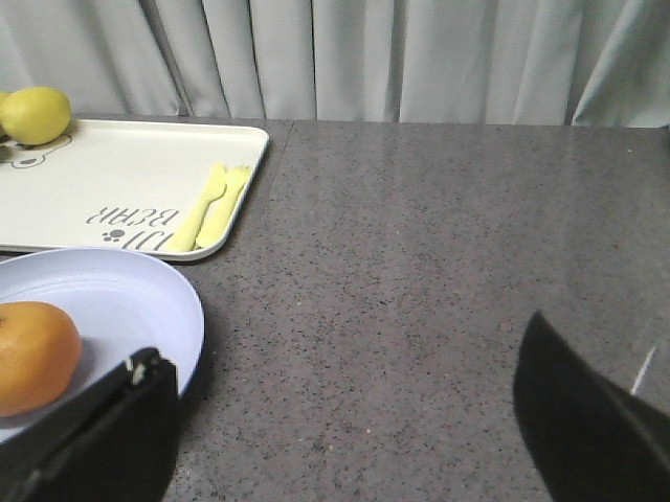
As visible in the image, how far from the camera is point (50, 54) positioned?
68.6 cm

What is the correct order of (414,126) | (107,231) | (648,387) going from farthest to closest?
(414,126)
(107,231)
(648,387)

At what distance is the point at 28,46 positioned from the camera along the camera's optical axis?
68.0 centimetres

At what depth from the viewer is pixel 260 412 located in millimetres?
333

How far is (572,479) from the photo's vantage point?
92mm

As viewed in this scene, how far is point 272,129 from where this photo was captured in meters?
0.683

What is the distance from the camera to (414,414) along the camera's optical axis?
0.331 metres

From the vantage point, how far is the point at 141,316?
0.396 meters

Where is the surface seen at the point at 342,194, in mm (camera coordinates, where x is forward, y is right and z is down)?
(549, 12, -48)

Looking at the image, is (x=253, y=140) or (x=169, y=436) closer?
(x=169, y=436)

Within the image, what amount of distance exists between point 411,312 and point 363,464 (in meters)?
0.133

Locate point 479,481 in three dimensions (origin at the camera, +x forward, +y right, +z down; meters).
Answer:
(0.295, 0.084, 0.138)

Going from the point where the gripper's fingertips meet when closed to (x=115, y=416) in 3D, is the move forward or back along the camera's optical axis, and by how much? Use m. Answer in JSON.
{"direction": "back", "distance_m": 0.027}

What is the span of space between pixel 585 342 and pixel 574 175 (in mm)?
261

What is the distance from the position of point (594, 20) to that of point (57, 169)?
64.9 centimetres

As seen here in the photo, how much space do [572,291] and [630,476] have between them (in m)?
0.383

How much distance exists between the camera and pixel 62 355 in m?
0.323

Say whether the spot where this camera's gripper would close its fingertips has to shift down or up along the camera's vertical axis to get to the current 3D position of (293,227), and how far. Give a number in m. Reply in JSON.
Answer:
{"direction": "up", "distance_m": 0.043}

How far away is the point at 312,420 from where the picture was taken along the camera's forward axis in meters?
0.328

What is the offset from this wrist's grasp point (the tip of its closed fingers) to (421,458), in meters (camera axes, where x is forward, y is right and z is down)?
(0.190, 0.050, 0.098)

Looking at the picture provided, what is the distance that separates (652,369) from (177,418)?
1.167ft

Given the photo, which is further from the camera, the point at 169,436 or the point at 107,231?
the point at 107,231

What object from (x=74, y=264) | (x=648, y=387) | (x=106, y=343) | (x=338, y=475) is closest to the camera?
(x=338, y=475)

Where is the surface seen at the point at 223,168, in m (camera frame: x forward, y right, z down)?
(0.580, -0.121, -0.079)

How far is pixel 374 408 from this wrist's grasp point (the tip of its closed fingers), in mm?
233

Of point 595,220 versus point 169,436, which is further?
point 595,220

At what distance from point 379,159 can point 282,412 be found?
14.15 inches
